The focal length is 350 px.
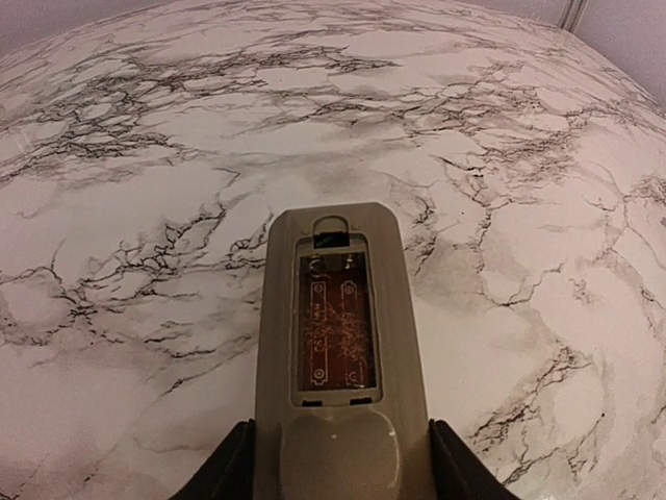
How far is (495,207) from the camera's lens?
0.595 feet

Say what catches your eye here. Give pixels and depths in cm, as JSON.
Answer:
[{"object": "remote control", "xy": [338, 359], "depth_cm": 9.5}]

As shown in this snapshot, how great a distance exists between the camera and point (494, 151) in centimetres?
21.4

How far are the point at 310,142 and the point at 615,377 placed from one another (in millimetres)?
208

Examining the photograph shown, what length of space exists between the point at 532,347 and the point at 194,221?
0.541ft

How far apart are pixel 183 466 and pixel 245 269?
0.083 meters

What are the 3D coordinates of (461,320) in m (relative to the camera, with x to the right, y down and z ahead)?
(0.051, 0.026, 0.140)

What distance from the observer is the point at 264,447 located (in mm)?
82

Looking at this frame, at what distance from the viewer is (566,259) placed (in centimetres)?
16.5

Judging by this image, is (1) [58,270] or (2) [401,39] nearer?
(1) [58,270]

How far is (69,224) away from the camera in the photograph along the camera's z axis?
15.0 cm

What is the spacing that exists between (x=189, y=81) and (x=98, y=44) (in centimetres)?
22.3

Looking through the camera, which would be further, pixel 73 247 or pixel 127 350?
pixel 73 247

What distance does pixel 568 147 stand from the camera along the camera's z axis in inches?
9.26

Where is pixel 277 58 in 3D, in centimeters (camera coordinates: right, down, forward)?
(-5.3, -17.1, 26.8)

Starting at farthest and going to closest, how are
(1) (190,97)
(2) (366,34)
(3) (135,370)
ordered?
(2) (366,34) → (1) (190,97) → (3) (135,370)

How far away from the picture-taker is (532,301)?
0.486 ft

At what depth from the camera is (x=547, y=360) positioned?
0.131 meters
